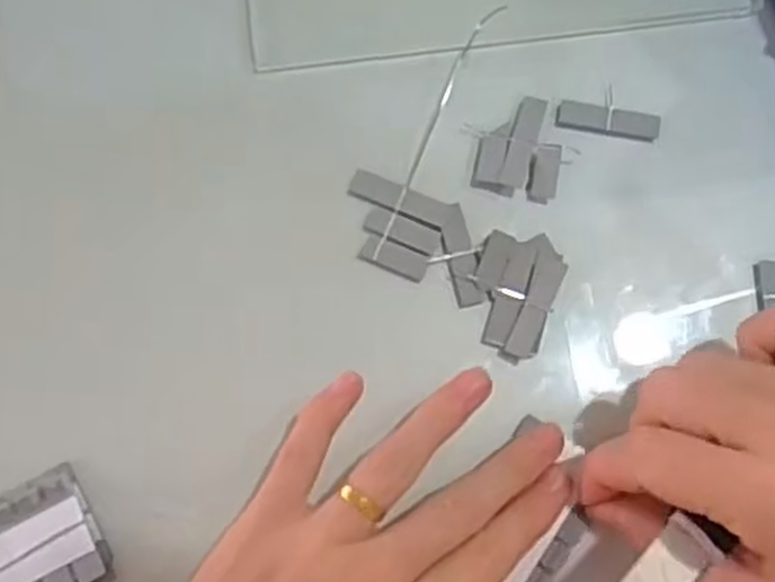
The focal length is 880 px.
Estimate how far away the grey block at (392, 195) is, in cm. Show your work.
Opposite edges: (351, 180), (448, 220)
Real size ≈ 3.9 cm
Size in pixels = √((448 − 351)² + (220 − 180)²) = 105 px
Depth = focal length × real size / size in pixels = 880 × 3.9 / 105 = 32.7 cm
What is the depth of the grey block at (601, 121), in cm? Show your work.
Opposite edges: (556, 112), (659, 129)
Real size ≈ 4.0 cm
Size in pixels = √((659 − 556)² + (129 − 112)²) = 104 px
Depth = focal length × real size / size in pixels = 880 × 4.0 / 104 = 33.8 cm
